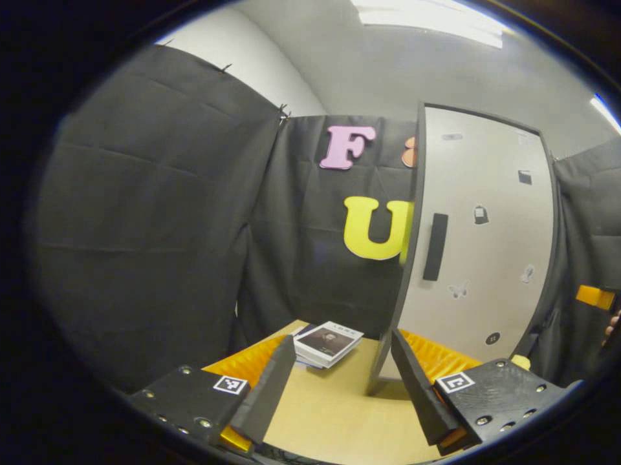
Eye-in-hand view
1. Quick one: depth of point 480,320?
About 33.7 cm.
2. how far is point 182,299 from point 220,368 in real life
That's roughly 103.0 cm.
3. Need the closer of point 311,167 and point 220,368 to the camera.
Point 220,368 is nearer the lens.
4. I need to know which is nearer the camera, point 182,299 or point 425,216.
Point 425,216 is nearer the lens.
5. What's the depth of point 504,219 in this frame?
33.3 cm from the camera.
6. Can you measure point 311,167 to point 425,216?
roughly 94.0 cm
